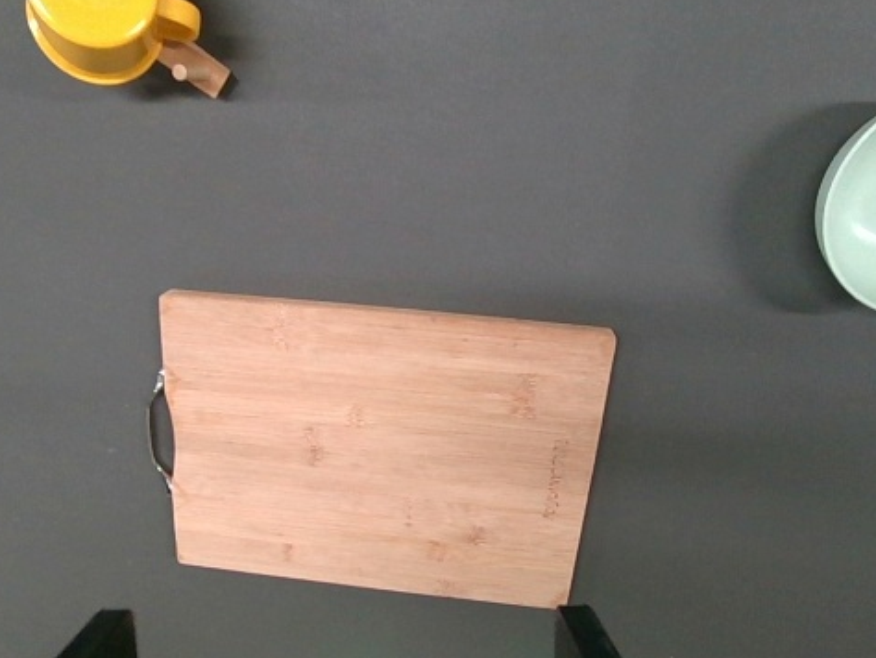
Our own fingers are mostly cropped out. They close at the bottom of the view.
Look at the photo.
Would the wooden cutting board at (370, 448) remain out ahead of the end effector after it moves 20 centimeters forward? yep
